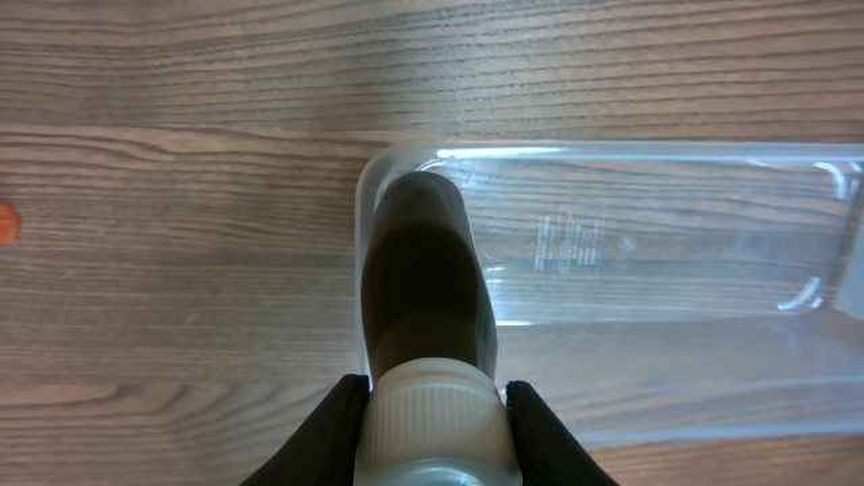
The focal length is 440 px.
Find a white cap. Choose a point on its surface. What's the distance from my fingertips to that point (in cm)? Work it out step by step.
Where the fingertips would meet: pixel (430, 399), depth ≈ 9.5 cm
White cap: pixel (436, 440), depth ≈ 7.1 cm
Forward = object depth - fingertip depth = 7.1 - 9.5 = -2.4 cm
Right of the fingertips ≈ 0.1 cm
Down from the fingertips ≈ -0.2 cm
Straight-line distance = sqrt(forward^2 + right^2 + down^2) = sqrt((-2.4)^2 + 0.1^2 + (-0.2)^2) = 2.4 cm
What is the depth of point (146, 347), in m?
0.27
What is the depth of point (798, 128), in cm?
26.7
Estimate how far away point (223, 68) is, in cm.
23.0
